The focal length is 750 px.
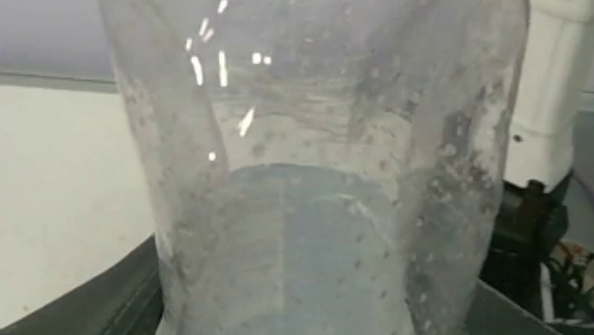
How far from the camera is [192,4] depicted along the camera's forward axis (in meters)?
0.068

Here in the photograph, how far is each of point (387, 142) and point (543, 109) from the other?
47.8 cm

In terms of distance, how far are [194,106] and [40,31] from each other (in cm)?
95.2

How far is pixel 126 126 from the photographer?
85.5 cm

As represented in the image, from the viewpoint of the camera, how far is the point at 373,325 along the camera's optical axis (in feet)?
0.250

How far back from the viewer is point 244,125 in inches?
2.74

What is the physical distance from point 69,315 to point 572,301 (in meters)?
0.628

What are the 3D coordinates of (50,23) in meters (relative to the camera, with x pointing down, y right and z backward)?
(-0.181, -0.307, -0.943)

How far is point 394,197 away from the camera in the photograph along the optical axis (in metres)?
0.073

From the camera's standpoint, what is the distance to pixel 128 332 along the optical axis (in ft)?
0.290

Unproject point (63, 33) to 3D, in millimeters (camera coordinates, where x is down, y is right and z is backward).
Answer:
(-170, -294, -951)

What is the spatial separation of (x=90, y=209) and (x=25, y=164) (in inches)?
4.32

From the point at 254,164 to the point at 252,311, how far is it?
0.049 ft

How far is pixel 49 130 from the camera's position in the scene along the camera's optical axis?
856 millimetres

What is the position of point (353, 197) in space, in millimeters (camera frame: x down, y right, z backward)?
(3, 5, -71)

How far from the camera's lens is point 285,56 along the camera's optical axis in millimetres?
67

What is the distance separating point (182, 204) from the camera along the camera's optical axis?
2.97 inches

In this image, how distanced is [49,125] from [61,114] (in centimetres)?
2.1
